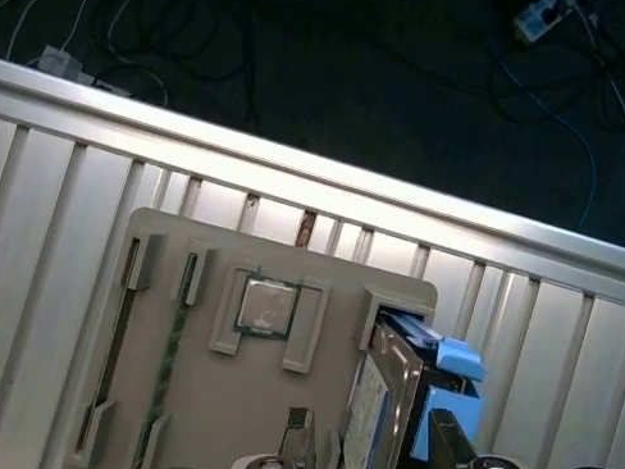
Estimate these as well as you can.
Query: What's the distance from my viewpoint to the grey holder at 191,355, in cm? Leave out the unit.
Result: 33.1
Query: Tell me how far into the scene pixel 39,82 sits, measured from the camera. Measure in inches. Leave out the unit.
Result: 13.6
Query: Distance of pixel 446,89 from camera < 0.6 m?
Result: No.
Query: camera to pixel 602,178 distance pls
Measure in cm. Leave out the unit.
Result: 114.8
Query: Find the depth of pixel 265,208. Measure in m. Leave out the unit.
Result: 0.341
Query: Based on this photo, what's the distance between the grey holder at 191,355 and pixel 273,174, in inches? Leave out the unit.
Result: 5.1
